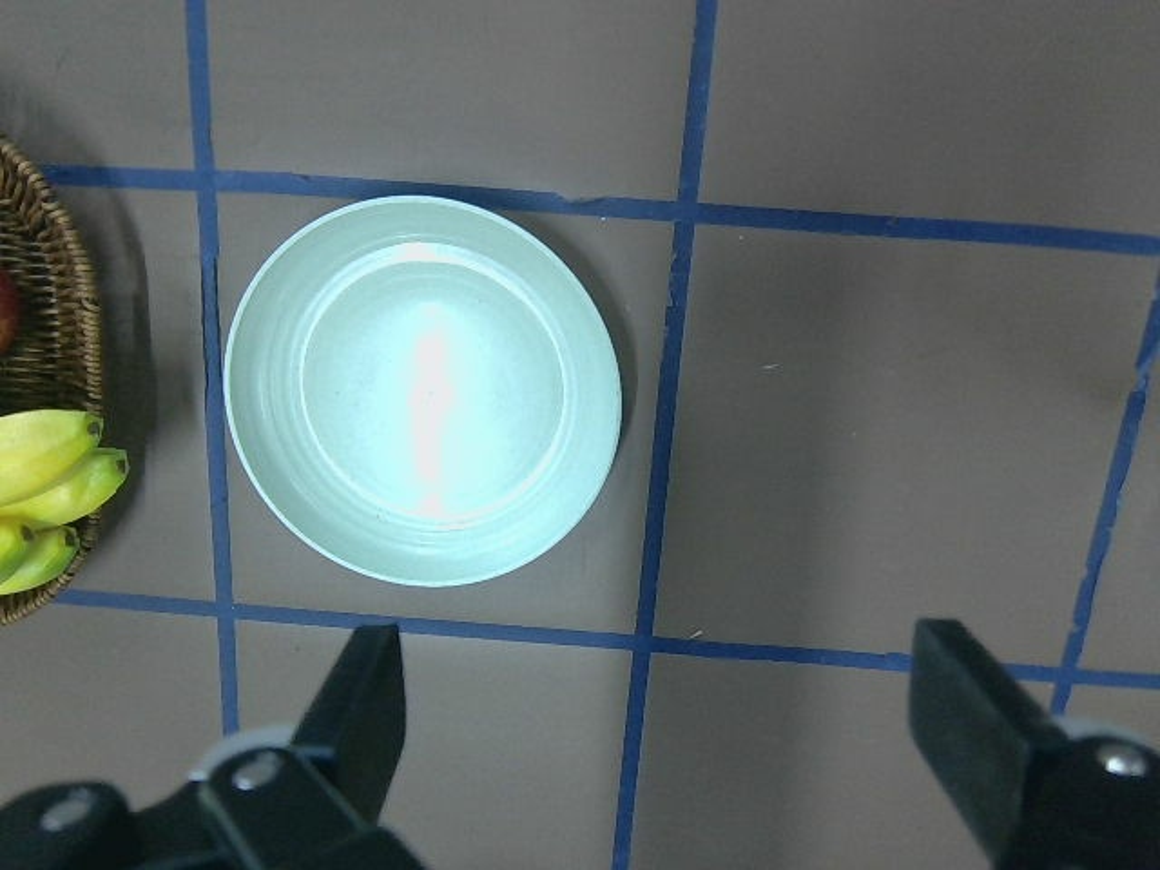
the plate span across:
7.6 inches
the plate z distance from camera:
16.9 inches
